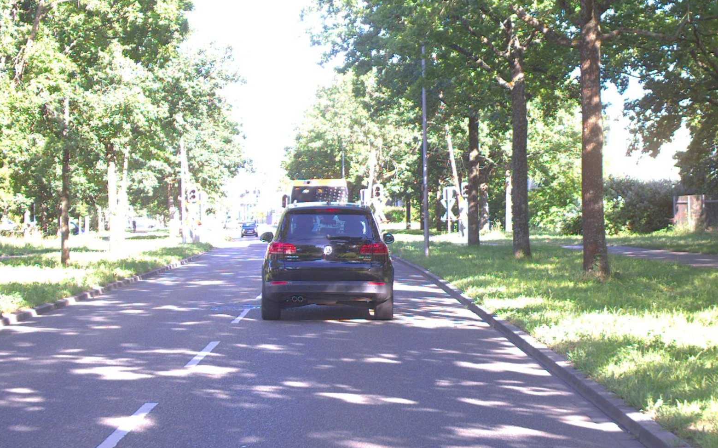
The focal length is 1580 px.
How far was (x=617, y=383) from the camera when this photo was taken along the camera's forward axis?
12721 mm

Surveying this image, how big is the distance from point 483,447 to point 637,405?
1859mm

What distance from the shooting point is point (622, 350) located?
14056 millimetres

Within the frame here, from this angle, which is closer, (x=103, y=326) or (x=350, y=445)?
(x=350, y=445)

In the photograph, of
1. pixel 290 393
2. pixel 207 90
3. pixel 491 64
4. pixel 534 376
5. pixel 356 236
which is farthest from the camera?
pixel 207 90

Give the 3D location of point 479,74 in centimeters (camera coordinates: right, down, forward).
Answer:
(311, -382, 4056)

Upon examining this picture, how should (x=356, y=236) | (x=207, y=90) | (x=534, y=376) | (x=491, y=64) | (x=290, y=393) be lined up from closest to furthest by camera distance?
(x=290, y=393)
(x=534, y=376)
(x=356, y=236)
(x=491, y=64)
(x=207, y=90)

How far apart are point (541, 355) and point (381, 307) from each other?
4855 mm

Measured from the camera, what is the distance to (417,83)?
49804mm

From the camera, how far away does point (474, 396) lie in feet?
42.7

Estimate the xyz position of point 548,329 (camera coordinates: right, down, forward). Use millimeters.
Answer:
(2166, 1196, 17961)

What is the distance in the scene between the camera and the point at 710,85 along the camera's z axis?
48.0m

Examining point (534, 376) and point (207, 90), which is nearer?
point (534, 376)

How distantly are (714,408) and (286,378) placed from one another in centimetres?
483

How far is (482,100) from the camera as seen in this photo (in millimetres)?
44576

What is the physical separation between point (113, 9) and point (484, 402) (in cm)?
2261

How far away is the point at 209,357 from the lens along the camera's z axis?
1640cm

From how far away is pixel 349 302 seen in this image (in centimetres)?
2105

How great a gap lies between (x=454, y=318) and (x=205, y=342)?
4995mm

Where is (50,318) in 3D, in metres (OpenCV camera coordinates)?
(-4.70, 1.43, 24.09)

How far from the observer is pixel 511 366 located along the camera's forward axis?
15.5 m

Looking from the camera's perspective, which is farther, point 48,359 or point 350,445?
point 48,359

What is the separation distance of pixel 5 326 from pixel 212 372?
27.6 ft
